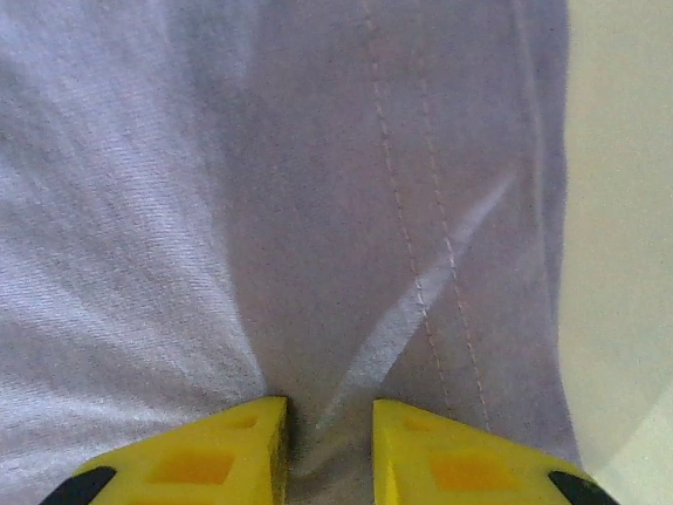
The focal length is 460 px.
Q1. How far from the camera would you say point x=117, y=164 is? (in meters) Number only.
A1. 0.075

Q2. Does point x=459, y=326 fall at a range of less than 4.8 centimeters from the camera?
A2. no

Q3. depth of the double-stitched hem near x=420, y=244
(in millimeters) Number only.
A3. 82

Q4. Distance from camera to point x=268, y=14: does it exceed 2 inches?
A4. yes

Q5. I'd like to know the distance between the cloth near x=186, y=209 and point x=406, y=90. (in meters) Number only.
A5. 0.041

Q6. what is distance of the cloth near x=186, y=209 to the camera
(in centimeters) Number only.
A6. 7.7

